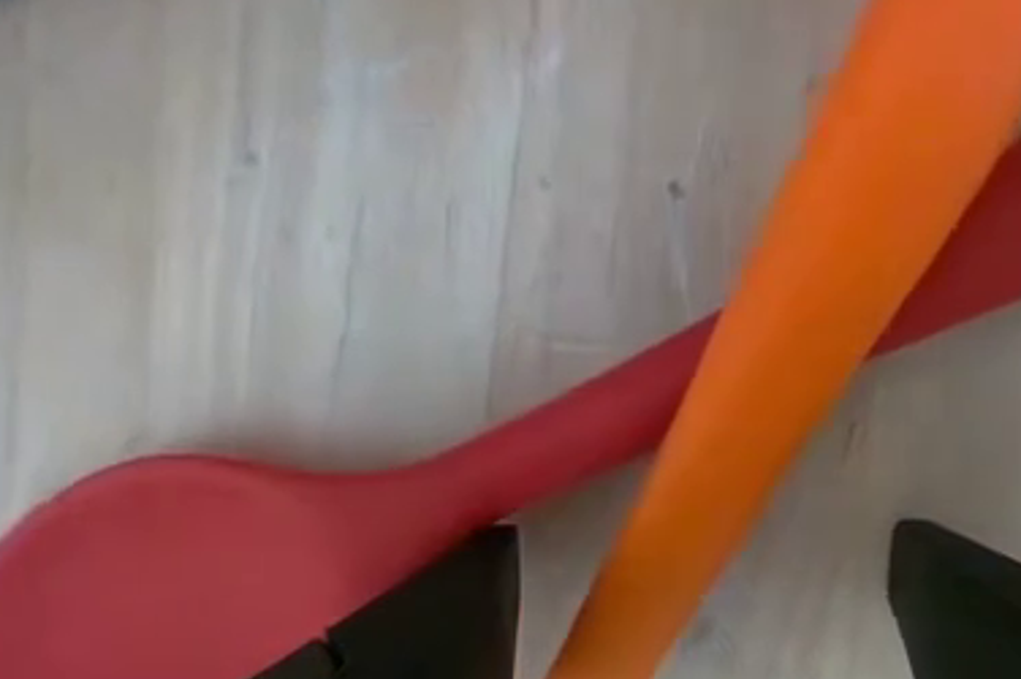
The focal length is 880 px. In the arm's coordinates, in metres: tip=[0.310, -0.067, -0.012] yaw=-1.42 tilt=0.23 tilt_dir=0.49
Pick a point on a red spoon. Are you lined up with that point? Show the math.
Red spoon: pixel (232, 566)
Spot straight below the gripper: (699, 550)
Offset right in the picture ≈ -0.059 m
Offset up in the picture ≈ -0.001 m
Picture right, in the arm's axes = (cos(yaw), sin(yaw)) = (cos(-1.42), sin(-1.42)) = (0.150, -0.989)
Picture up, in the arm's axes = (-sin(yaw), cos(yaw)) = (0.989, 0.150)
Move = offset right × picture right + offset up × picture up = -0.059 × (0.150, -0.989) + (-0.001) × (0.989, 0.150) = (-0.010, 0.058) m
Target = tip + move = (0.310, -0.067) + (-0.010, 0.058) = (0.300, -0.009) m
Length of the move = √((-0.010)² + 0.058²) = 0.059 m
Lined up (within 0.02 m)? 0.059 ≥ 0.02, so no
